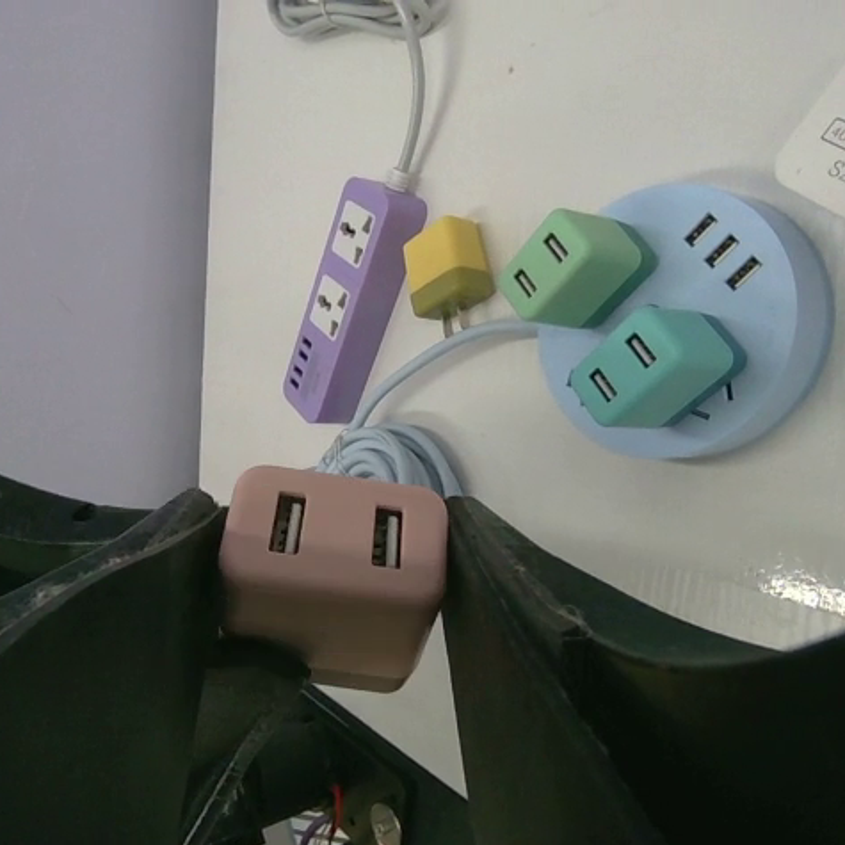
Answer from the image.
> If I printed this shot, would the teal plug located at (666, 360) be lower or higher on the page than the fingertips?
higher
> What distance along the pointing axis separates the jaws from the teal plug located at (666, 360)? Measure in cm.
approx. 7.6 centimeters
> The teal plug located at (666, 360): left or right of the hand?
right
